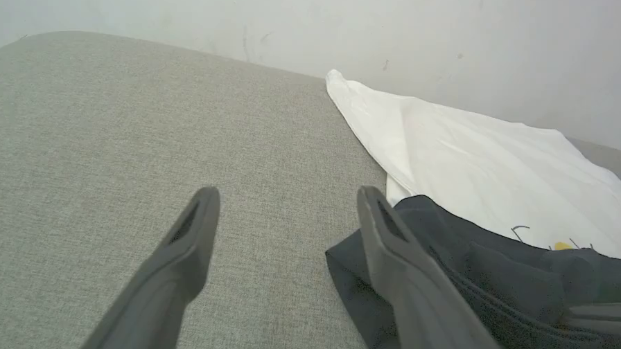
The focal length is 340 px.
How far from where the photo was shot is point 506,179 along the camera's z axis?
0.341m

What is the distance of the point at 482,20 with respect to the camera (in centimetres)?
58.0

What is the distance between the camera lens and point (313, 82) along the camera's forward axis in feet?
1.457

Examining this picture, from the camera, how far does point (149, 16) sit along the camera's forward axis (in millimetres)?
591

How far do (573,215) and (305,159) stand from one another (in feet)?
0.834

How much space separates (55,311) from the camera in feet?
0.605

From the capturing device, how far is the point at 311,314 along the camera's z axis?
0.211 meters

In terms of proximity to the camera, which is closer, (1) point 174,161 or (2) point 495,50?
(1) point 174,161

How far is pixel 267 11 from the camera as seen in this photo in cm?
58.0

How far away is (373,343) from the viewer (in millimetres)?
198

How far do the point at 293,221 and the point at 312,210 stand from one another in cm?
1.8

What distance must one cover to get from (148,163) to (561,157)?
1.487ft

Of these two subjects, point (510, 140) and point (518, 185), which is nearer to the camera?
point (518, 185)

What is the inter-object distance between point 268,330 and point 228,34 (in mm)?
550

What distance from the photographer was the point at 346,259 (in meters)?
0.209

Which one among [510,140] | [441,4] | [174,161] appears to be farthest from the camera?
[441,4]

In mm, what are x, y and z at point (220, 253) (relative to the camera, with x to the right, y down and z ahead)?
(-58, 51, 223)

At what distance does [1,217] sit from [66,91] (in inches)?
6.42

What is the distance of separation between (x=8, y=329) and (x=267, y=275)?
0.458 feet

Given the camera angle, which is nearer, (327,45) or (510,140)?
(510,140)

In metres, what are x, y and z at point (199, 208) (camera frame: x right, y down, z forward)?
(-0.031, 0.009, 0.094)

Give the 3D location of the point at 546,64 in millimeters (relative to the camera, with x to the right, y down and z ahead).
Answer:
(443, -207, 627)

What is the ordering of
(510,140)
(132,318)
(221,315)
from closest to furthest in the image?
(132,318)
(221,315)
(510,140)
